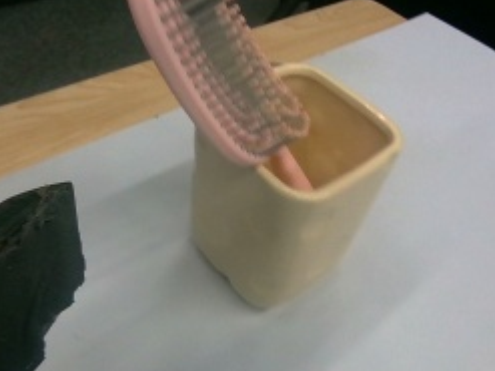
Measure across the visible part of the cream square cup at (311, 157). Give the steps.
Actual size ≈ 12.8 cm
Opposite edges: (202, 252), (371, 107)
Size in pixels = sqrt((371 - 202)^2 + (252 - 107)^2) = 223 px
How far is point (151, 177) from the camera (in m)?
0.316
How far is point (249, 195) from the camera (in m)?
0.195
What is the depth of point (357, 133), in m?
0.234
